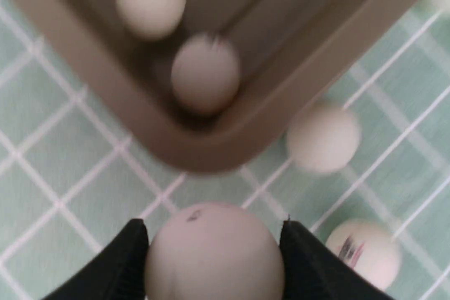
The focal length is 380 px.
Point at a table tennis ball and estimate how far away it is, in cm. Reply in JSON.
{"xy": [214, 256], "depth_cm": 9.4}
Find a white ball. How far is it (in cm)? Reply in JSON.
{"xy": [360, 243], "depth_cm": 19.7}
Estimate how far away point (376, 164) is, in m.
0.235
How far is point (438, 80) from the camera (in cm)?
24.0
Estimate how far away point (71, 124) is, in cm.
22.6
